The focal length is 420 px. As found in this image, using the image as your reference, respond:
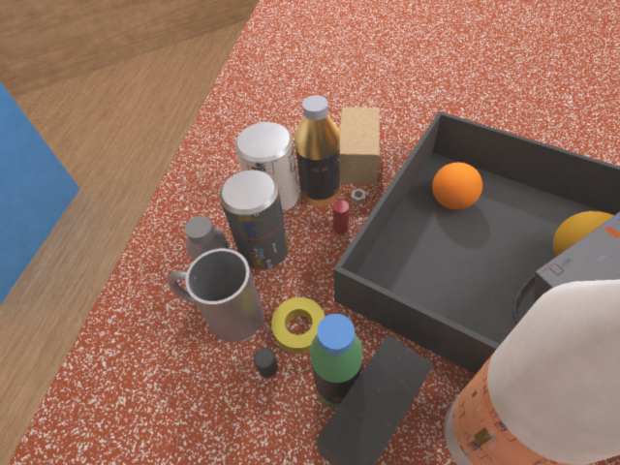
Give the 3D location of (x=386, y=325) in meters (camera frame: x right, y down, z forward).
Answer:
(0.088, 0.108, 0.484)

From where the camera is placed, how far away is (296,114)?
725 millimetres

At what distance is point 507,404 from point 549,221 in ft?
1.22

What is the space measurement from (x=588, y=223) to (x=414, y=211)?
0.665 feet

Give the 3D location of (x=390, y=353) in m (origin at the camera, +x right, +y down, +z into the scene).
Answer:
(0.076, 0.113, 0.393)

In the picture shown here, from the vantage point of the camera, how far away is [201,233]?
45.2 cm

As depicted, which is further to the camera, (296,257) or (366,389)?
(296,257)

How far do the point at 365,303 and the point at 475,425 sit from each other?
0.566 feet

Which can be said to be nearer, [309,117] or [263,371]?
[263,371]

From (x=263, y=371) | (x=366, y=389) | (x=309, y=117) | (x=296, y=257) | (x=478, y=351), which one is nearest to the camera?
(x=366, y=389)

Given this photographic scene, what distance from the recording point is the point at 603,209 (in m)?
0.56

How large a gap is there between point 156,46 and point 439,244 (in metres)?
2.58

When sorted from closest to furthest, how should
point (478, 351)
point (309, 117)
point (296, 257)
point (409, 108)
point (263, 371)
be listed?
point (478, 351)
point (263, 371)
point (309, 117)
point (296, 257)
point (409, 108)

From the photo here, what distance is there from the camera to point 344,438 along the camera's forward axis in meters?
0.35

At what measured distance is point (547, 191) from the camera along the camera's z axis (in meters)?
0.59

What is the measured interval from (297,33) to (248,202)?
1.903 feet

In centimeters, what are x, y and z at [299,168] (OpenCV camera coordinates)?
(-1.4, -8.5, 55.7)

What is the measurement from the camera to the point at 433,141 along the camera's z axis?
622 millimetres

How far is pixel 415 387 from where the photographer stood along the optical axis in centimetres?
37.4

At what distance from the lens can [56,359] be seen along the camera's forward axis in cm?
144.2

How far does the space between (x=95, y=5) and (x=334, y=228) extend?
2.41m

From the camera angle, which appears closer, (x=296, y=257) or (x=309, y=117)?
(x=309, y=117)

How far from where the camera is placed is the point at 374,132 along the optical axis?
59.7 centimetres
